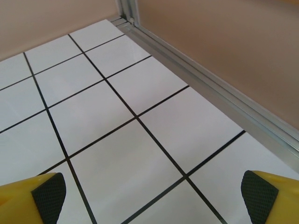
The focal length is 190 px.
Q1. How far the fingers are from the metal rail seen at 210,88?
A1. 209 mm.

